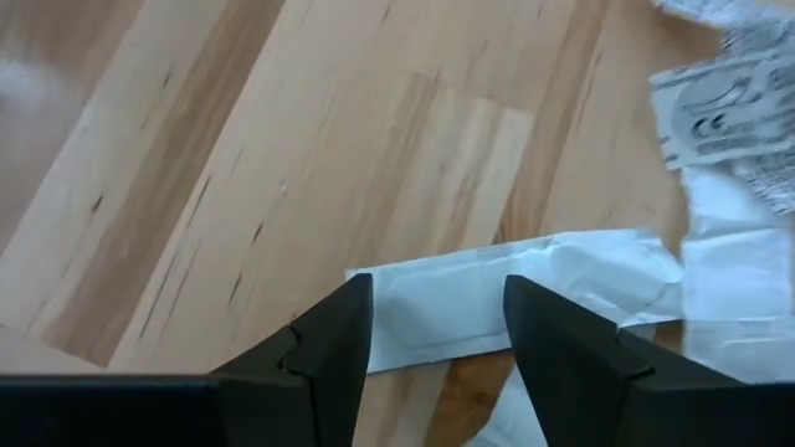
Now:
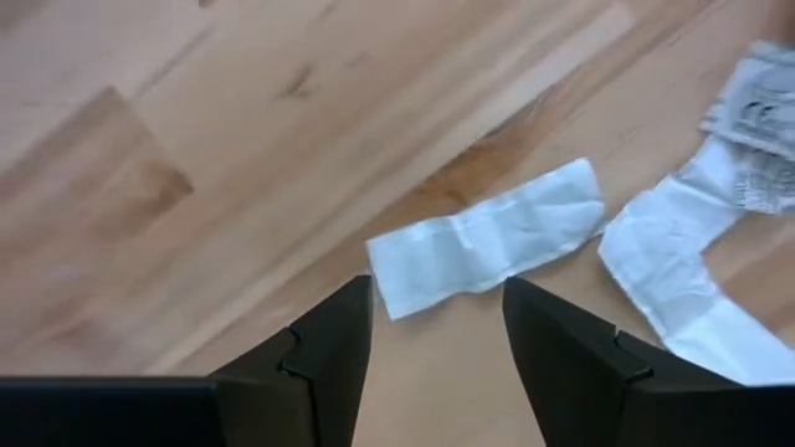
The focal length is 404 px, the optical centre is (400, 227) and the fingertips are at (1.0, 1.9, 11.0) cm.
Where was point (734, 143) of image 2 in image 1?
[714, 164]
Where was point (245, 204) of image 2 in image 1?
out of view
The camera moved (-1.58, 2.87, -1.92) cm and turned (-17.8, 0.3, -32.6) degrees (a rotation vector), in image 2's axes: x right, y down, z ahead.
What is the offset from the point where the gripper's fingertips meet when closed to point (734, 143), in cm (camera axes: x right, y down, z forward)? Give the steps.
Match in image 1: (714, 164)
Lens distortion: small
With the camera's turn undone = (714, 164) rotated by (17.8, -0.3, 32.6) degrees = (738, 225)
Shift in y = 225 - 143 = 82 px
Pixels from centre = 225 - 227 = -2 px
Depth = (focal length · move down - pixels from centre · move ahead) / shift = (404 · 2.87 - (-2) · (-1.92)) / 82 = (1159.48 - 3.84) / 82 = 1155.64 / 82 = 14.1 cm
Right of the camera ≈ 11.9 cm
Down from the camera ≈ -3.0 cm
Offset = (right, down, depth) - fingertips = (11.9, -3.0, 14.1) - (1.0, 1.9, 11.0) = (10.9, -4.9, 3.1) cm
If I closed now, would that point be between the fingertips? no
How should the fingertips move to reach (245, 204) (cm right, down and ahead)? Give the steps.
Match in image 1: out of view, so can't triangulate
Estimated depth ≈ 14.0 cm
Right of the camera = (x - centre x) · depth / focal length = (245 - 400) · 14.0 / 404 = -5.4 cm
Down from the camera = (y - centre y) · depth / focal length = (204 - 227) · 14.0 / 404 = -0.8 cm
Offset = (right, down, depth) - fingertips = (-5.4, -0.8, 14.0) - (1.0, 1.9, 11.0) = (-6.4, -2.7, 3.0) cm
If I closed now, would that point be between the fingertips? no
